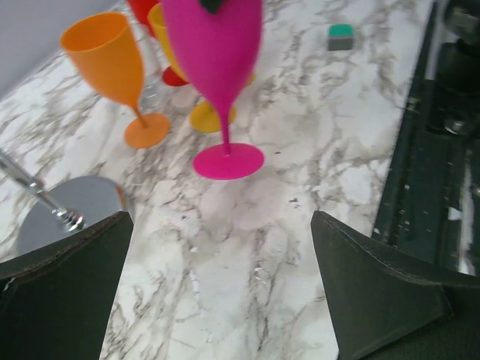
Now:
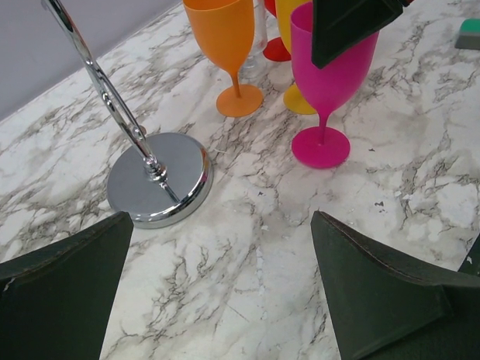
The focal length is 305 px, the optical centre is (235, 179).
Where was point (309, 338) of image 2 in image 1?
[255, 346]
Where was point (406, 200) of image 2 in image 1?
[315, 191]
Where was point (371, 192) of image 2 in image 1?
[285, 191]
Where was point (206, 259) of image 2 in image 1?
[142, 297]
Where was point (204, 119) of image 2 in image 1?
[114, 156]
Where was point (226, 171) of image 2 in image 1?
[146, 203]
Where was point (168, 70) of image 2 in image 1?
[68, 113]
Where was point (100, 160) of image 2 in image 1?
[6, 222]
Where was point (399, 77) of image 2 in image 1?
[289, 83]
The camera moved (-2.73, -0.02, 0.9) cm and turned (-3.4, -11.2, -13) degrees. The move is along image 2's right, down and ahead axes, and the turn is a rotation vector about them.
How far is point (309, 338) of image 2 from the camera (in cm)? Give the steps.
Match in image 1: (255, 346)
Lens distortion: small
Corrected for the turn = (255, 346) rotated by (3.4, 11.2, 13) degrees = (278, 333)
Parallax in x = 278 - 309 = -31 px
Pixels from centre = 278 - 235 = 43 px
Depth = (focal length * move right - pixels from centre * move ahead) / parallax = (305 * (-2.73) - 43 * 0.9) / (-31) = (-832.65 - 38.7) / (-31) = -871.35 / (-31) = 28.1 cm
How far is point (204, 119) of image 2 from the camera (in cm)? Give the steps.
Match in image 1: (114, 156)
Lens distortion: small
Corrected for the turn = (114, 156) rotated by (3.4, 11.2, 13) degrees = (187, 121)
Parallax in x = 187 - 204 = -17 px
Pixels from centre = 187 - 235 = -48 px
Depth = (focal length * move right - pixels from centre * move ahead) / parallax = (305 * (-2.73) - (-48) * 0.9) / (-17) = (-832.65 - (-43.2)) / (-17) = -789.45 / (-17) = 46.4 cm
